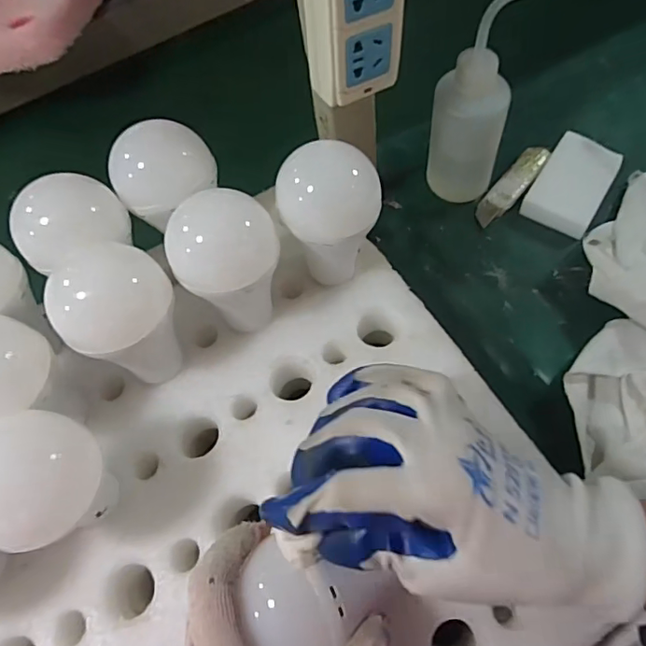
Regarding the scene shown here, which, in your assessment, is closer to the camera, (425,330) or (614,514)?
(614,514)

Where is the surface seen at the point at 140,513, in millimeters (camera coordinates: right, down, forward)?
(-111, 117, 332)

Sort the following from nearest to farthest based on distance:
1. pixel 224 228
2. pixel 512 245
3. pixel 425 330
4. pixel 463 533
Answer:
pixel 463 533, pixel 224 228, pixel 425 330, pixel 512 245

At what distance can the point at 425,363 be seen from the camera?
347 mm

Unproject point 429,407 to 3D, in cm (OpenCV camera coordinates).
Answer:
(4.9, 3.8, 23.6)

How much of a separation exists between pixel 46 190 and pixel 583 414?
1.317 feet

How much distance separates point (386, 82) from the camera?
35.5 centimetres

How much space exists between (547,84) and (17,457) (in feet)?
1.96

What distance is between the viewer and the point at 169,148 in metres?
0.35

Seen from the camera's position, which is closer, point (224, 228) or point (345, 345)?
point (224, 228)

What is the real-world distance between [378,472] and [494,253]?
32.1 cm

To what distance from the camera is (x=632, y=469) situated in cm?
35.9

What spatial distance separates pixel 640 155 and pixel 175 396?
47.9 centimetres

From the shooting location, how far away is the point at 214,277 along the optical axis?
1.038ft

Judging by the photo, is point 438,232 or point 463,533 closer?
point 463,533

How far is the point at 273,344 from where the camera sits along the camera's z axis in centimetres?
37.1

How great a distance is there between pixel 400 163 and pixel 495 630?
0.41m

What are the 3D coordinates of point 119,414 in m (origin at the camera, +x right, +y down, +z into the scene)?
(-0.135, 0.061, 0.364)

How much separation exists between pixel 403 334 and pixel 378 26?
193 millimetres

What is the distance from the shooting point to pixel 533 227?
19.03 inches

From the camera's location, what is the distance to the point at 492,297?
17.89 inches

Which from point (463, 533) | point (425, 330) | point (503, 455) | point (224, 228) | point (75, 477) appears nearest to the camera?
point (463, 533)

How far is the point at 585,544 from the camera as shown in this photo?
0.680 feet
